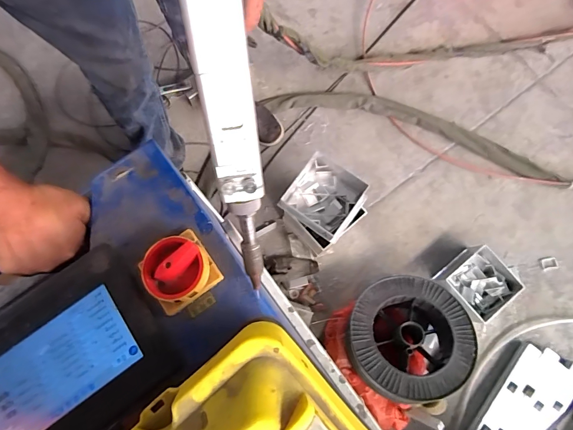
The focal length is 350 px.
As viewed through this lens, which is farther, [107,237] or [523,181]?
[523,181]

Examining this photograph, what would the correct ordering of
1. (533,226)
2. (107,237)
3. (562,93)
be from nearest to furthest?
1. (107,237)
2. (533,226)
3. (562,93)

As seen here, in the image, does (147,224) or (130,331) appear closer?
(130,331)

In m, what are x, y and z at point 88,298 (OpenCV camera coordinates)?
(-0.203, 0.086, 0.353)

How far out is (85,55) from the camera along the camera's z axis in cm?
59.5

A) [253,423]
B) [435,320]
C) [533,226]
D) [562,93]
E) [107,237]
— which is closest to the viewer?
[253,423]

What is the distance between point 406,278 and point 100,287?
787 millimetres

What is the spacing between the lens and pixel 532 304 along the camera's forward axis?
3.351 ft

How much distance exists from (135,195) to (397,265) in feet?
2.775

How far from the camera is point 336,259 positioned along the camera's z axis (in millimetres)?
1050

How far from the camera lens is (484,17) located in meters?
1.253

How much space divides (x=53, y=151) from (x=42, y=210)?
0.859 meters

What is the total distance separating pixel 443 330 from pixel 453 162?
0.526 meters

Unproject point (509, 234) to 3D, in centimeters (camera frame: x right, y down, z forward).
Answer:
(67.1, 6.0, 108.5)

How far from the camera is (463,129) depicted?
1.167 m

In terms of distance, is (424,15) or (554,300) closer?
(554,300)

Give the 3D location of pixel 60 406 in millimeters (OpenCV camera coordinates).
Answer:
(-215, 182, 324)

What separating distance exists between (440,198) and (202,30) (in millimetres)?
1079

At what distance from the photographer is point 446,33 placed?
1.235m

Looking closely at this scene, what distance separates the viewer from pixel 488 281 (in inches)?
39.64

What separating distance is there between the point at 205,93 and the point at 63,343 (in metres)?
0.289

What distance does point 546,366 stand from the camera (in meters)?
0.971

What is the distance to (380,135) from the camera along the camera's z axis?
1.137 meters
